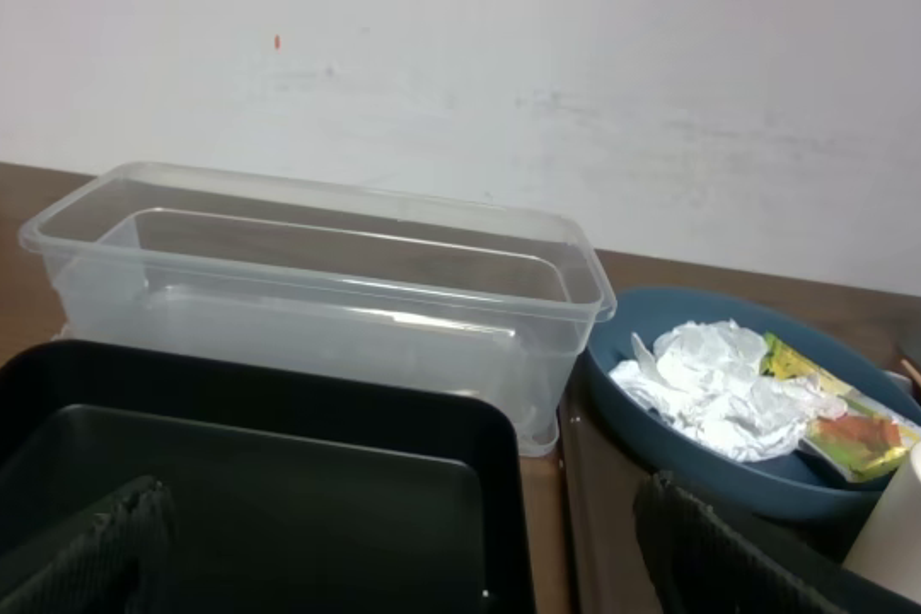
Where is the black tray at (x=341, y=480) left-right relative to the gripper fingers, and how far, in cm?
About 3.2 cm left.

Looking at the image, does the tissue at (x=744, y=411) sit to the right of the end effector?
yes

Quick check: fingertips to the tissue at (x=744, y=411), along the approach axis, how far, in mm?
I'd say 212 mm.

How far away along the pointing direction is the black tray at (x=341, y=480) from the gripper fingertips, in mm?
157 mm along the approach axis.

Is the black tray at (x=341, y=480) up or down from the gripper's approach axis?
The gripper should go down.

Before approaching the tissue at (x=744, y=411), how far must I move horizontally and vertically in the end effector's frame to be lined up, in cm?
Move the gripper 21.6 cm right and 13.9 cm down.

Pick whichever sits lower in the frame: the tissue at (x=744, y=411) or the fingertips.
The fingertips are lower in the frame.

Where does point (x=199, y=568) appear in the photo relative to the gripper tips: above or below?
Point (x=199, y=568) appears below the gripper tips in the photo.

